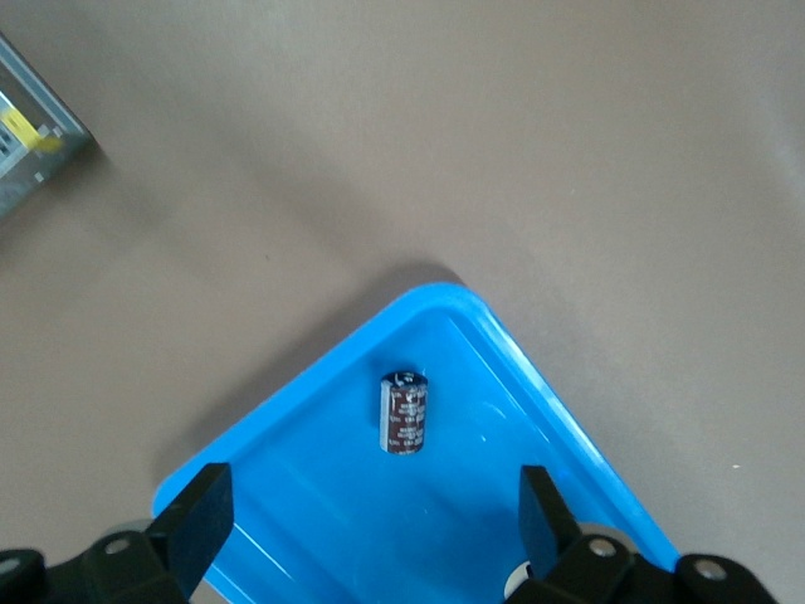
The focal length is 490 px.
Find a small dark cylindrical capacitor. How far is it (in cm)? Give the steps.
Pixel: (405, 413)
Edge pixels: (403, 371), (403, 454)
Apparent size = 454 - 371 = 83 px
Real size ~ 5.2 cm
Depth = focal length * real size / apparent size = 490 * 5.2 / 83 = 30.7 cm
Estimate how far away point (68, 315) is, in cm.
31.4
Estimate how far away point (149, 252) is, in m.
0.305
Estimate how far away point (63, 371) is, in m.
0.323
